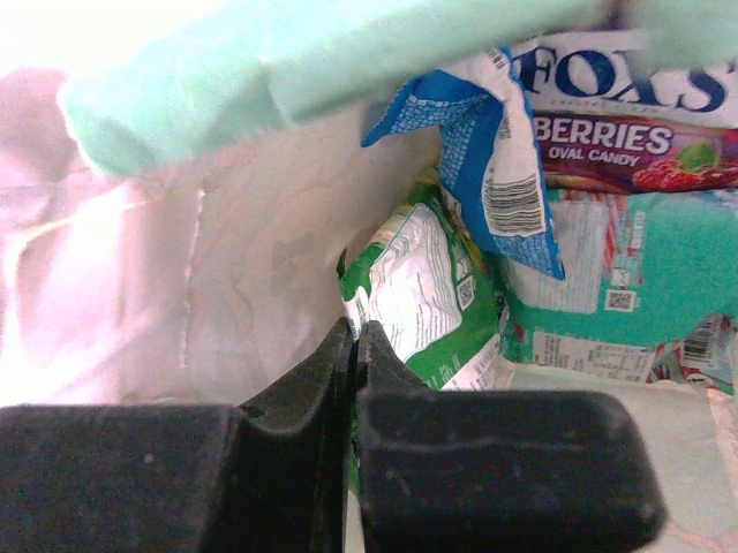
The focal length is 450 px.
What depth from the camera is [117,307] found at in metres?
0.162

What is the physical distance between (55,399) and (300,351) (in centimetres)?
9.3

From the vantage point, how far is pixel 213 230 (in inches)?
6.94

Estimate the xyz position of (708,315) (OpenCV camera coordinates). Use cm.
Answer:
(14.8, 1.9, 20.1)

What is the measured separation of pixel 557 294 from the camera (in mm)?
217

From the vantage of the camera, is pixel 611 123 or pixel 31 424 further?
pixel 611 123

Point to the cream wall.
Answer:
(173,288)

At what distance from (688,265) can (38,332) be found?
0.250 m

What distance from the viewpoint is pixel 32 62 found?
135 millimetres

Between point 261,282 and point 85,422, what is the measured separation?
160mm

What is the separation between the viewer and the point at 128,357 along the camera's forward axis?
0.553ft

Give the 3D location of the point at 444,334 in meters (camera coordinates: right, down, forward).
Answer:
(0.027, 0.025, 0.187)

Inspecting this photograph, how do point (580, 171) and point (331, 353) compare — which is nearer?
point (331, 353)

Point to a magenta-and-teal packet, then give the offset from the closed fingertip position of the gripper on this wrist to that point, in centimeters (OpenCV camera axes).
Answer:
(623, 144), offset (10.3, -6.9, 3.3)

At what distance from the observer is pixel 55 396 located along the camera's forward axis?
15.7cm

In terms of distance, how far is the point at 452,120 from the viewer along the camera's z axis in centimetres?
16.5

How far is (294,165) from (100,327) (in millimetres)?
96

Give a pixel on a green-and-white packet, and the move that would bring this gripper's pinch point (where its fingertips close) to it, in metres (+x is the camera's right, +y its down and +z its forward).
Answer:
[421, 300], offset (0.020, -0.006, 0.026)

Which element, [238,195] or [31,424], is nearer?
[31,424]

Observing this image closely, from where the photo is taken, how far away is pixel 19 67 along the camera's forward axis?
0.438 feet
